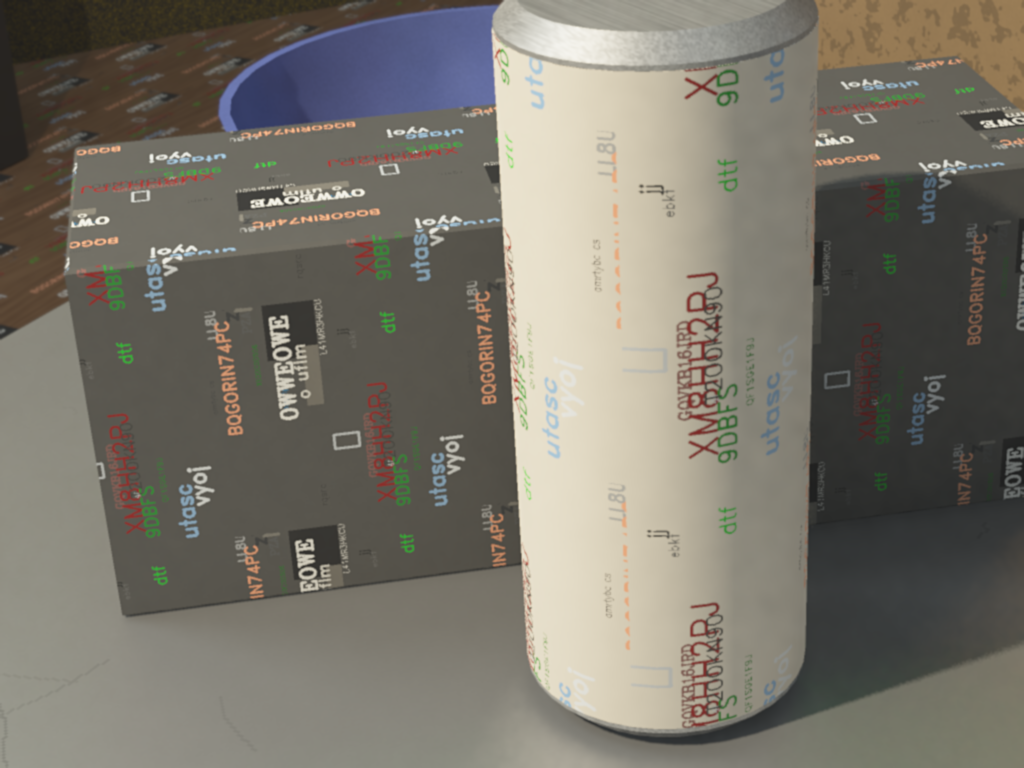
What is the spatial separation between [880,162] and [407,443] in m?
0.11

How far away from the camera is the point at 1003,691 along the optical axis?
37.4 centimetres

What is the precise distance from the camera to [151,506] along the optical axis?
1.312 ft

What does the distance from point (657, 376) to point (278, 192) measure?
0.11 metres

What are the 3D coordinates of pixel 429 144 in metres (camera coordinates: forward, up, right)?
(0.424, 0.051, -0.017)

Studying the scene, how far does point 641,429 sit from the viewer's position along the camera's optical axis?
333 mm

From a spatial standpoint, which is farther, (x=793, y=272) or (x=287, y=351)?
(x=287, y=351)

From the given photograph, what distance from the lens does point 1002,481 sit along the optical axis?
431mm

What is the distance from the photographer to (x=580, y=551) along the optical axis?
350 millimetres

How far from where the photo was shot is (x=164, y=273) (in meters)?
0.38

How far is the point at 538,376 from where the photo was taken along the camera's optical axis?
340mm

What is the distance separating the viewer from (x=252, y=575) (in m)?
0.41

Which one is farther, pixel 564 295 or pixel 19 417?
pixel 19 417

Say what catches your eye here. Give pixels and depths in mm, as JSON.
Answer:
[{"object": "can", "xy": [660, 348], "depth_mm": 326}]

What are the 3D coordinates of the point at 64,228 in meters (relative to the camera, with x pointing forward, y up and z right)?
(2.284, 0.177, -0.511)

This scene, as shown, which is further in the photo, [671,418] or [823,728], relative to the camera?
[823,728]

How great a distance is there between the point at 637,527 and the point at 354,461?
0.266 ft
